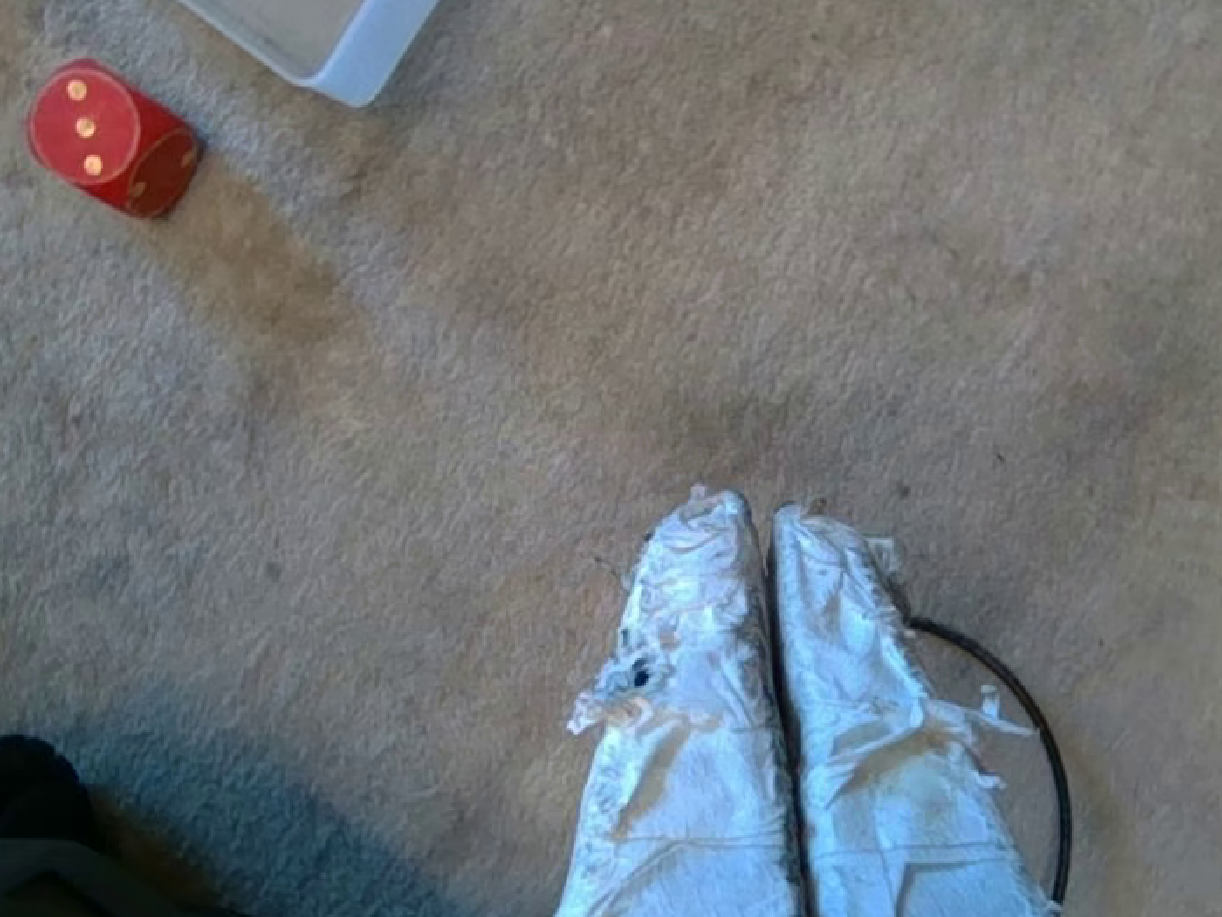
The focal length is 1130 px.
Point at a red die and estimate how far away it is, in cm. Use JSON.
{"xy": [112, 140], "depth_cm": 46.2}
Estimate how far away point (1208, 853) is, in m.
0.556
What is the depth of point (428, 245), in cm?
51.5
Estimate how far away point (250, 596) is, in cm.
54.2
